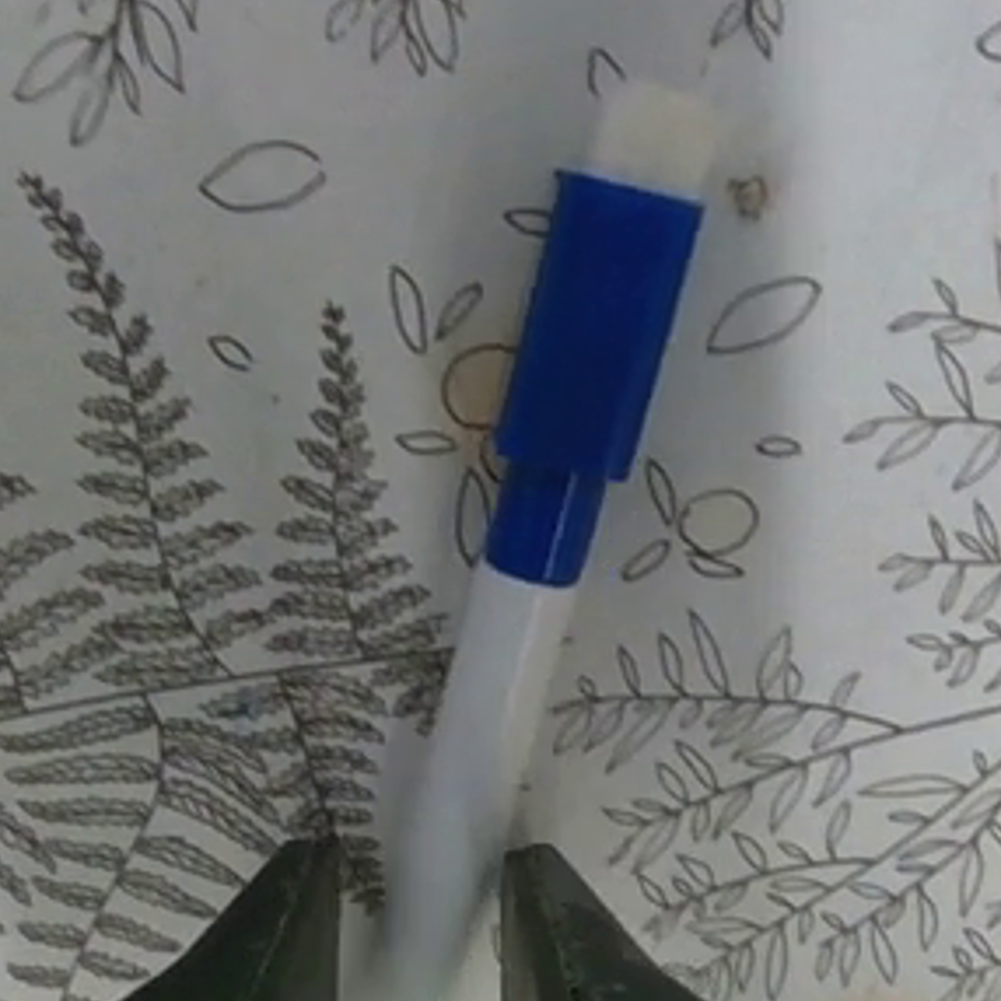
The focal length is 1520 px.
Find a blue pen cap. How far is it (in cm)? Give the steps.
Position in the image: (624, 232)
Opposite edges: (535, 583), (631, 188)
Apparent span = √((631 − 535)² + (583 − 188)²) = 406 px
Real span ≈ 3.5 cm
Distance = focal length × real span / apparent span = 1520 × 3.5 / 406 = 13.1 cm
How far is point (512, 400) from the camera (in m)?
0.132
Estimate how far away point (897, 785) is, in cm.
14.9
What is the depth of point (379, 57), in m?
0.127
